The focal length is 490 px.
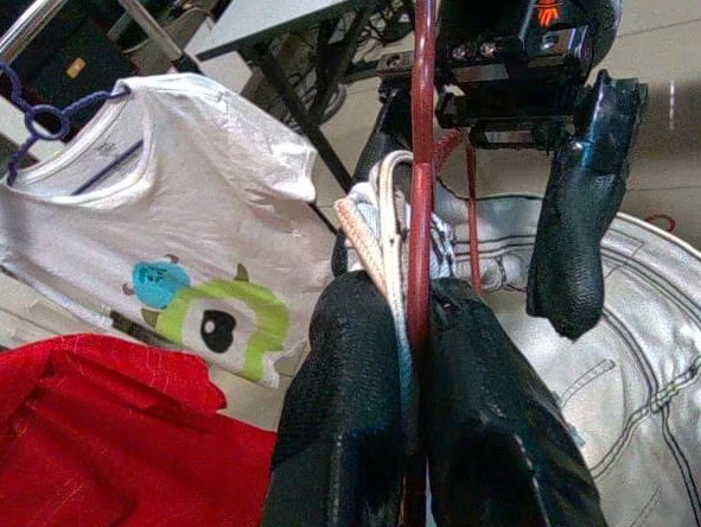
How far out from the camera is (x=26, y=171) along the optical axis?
1.889 ft

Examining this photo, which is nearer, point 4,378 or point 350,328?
point 350,328

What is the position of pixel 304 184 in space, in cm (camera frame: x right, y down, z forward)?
(-6.8, -11.5, 71.0)

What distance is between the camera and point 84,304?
68.9cm

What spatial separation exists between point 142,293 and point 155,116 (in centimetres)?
26.9

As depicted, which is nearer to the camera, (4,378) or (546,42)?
(546,42)

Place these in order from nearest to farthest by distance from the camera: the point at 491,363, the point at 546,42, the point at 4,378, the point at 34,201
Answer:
the point at 491,363 → the point at 546,42 → the point at 4,378 → the point at 34,201

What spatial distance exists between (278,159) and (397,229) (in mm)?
632

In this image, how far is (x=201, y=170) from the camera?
2.157 ft

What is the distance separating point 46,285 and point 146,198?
17.7 centimetres

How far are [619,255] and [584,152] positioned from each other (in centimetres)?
22.6

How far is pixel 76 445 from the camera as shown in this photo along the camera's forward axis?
0.535 meters

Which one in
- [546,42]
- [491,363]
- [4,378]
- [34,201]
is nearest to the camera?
[491,363]

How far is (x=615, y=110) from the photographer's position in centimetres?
13.9

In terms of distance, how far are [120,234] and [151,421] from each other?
262 mm

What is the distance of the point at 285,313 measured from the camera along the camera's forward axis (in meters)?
0.883

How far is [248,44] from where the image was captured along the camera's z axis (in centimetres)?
74.9

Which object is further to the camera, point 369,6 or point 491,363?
point 369,6

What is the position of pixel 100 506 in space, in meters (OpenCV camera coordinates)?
(-0.313, 0.304, 0.611)

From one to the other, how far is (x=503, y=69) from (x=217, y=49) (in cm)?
73.5

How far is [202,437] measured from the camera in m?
0.625

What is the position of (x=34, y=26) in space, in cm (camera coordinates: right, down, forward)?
(-36.0, -27.0, 55.1)

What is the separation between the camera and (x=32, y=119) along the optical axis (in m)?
0.547
